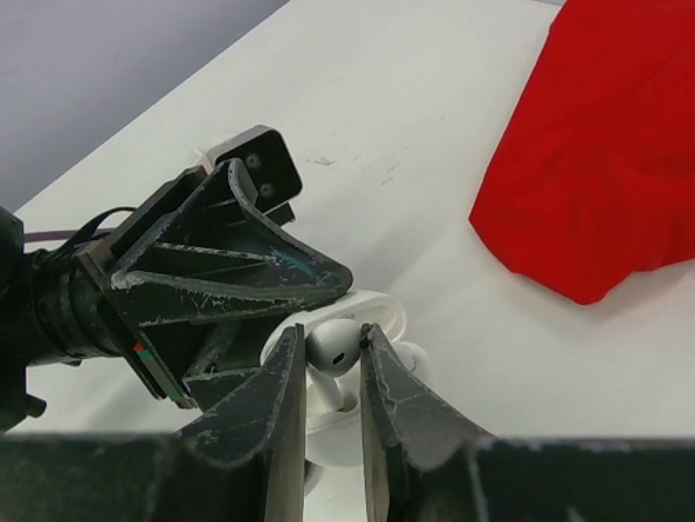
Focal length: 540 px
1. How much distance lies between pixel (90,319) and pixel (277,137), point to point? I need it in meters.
Best guess: 0.133 meters.
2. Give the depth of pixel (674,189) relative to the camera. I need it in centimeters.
Approximately 29.6 centimeters.
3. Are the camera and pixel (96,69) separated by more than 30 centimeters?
Yep.
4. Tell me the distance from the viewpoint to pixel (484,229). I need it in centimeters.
The depth is 36.8 centimeters.
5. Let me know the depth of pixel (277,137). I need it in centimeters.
The depth is 29.3 centimeters.
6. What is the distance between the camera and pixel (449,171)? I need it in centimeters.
Close to 42.5 centimeters.
